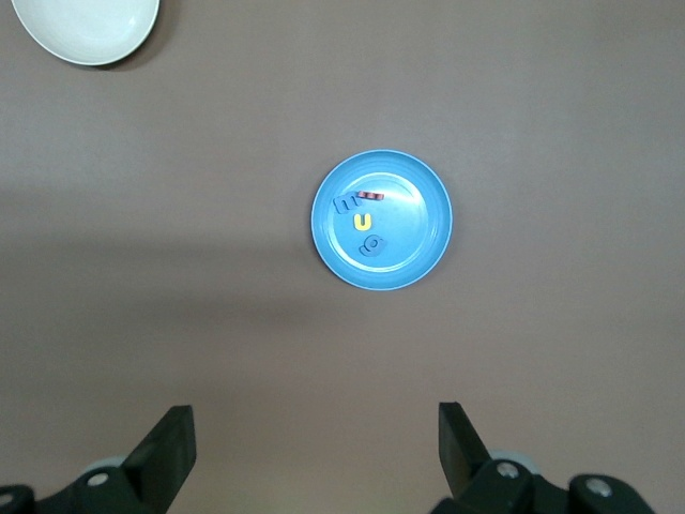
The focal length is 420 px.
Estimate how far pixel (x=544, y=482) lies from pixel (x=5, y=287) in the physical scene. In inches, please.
approximately 30.4 in
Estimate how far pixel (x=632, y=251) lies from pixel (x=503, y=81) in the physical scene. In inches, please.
approximately 12.3 in
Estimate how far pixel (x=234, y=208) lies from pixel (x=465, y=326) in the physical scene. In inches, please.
approximately 15.2 in
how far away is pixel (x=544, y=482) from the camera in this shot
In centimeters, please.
approximately 10.7 cm
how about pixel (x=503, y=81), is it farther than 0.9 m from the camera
nope
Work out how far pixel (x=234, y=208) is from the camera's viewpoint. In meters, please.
approximately 0.605 m
